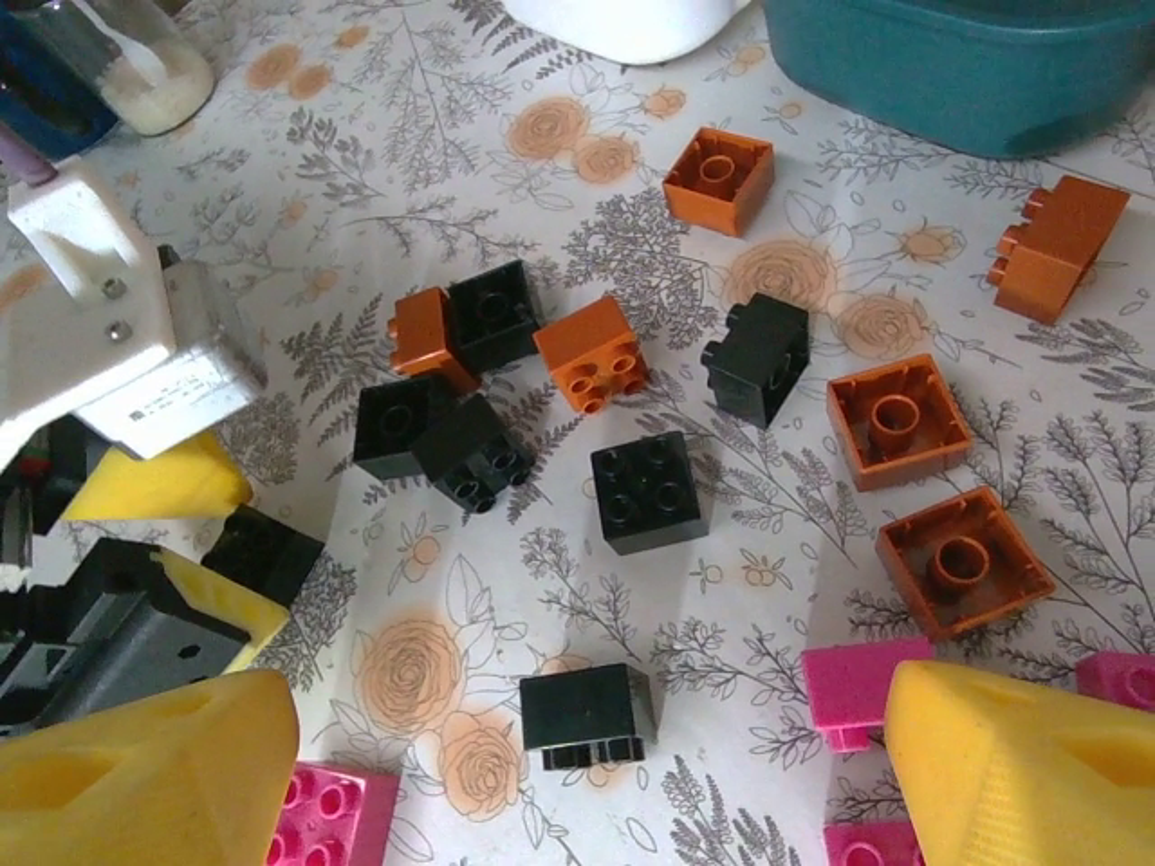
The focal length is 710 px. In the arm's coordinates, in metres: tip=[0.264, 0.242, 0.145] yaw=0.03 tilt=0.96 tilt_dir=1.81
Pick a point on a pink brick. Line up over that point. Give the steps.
Pink brick: pixel (1121, 677)
Going straight down, the gripper lands at: (713, 755)
Offset right in the image ~ 0.100 m
Offset up in the image ~ 0.012 m
Image right, in the arm's axes = (cos(yaw), sin(yaw)) = (cos(0.03), sin(0.03)) = (1.000, 0.030)
Image up, in the arm's axes = (-sin(yaw), cos(yaw)) = (-0.030, 1.000)
Move = offset right * image right + offset up * image up = 0.100 * (1.000, 0.030) + 0.012 * (-0.030, 1.000) = (0.100, 0.015) m
Goal = tip + move = (0.264, 0.242) + (0.100, 0.015) = (0.364, 0.257) m
Length of the move = sqrt(0.100**2 + 0.015**2) = 0.101 m
Already lined up (within 0.02 m)? 0.101 >= 0.02, so no
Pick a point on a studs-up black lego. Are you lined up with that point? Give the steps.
Studs-up black lego: pixel (643, 479)
Going straight down, the gripper lands at: (713, 755)
Offset right in the image ~ -0.012 m
Offset up in the image ~ 0.080 m
Image right, in the arm's axes = (cos(yaw), sin(yaw)) = (cos(0.03), sin(0.03)) = (1.000, 0.030)
Image up, in the arm's axes = (-sin(yaw), cos(yaw)) = (-0.030, 1.000)
Move = offset right * image right + offset up * image up = -0.012 * (1.000, 0.030) + 0.080 * (-0.030, 1.000) = (-0.014, 0.080) m
Goal = tip + move = (0.264, 0.242) + (-0.014, 0.080) = (0.250, 0.322) m
Length of the move = sqrt((-0.014)**2 + 0.080**2) = 0.081 m
Lined up (within 0.02 m)? 0.081 >= 0.02, so no
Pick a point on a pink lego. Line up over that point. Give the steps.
Pink lego: pixel (849, 677)
Going straight down, the gripper lands at: (713, 755)
Offset right in the image ~ 0.038 m
Offset up in the image ~ 0.015 m
Image right, in the arm's axes = (cos(yaw), sin(yaw)) = (cos(0.03), sin(0.03)) = (1.000, 0.030)
Image up, in the arm's axes = (-sin(yaw), cos(yaw)) = (-0.030, 1.000)
Move = offset right * image right + offset up * image up = 0.038 * (1.000, 0.030) + 0.015 * (-0.030, 1.000) = (0.038, 0.016) m
Goal = tip + move = (0.264, 0.242) + (0.038, 0.016) = (0.302, 0.258) m
Length of the move = sqrt(0.038**2 + 0.016**2) = 0.041 m
Already lined up (within 0.02 m)? 0.041 >= 0.02, so no
